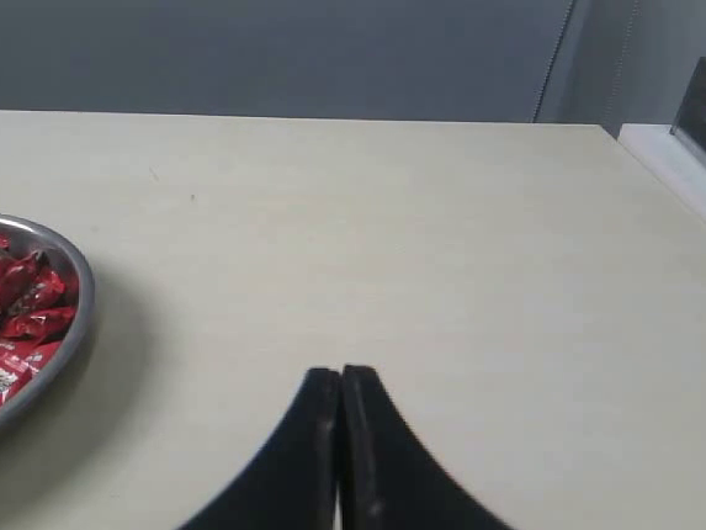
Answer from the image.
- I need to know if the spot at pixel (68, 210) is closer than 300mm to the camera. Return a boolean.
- false
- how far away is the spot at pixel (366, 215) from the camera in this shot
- I'd estimate 51.2cm.
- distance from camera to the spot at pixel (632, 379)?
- Around 37.7cm.
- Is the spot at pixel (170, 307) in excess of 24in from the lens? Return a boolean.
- false
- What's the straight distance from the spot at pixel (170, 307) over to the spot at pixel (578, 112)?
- It's about 83.3cm.
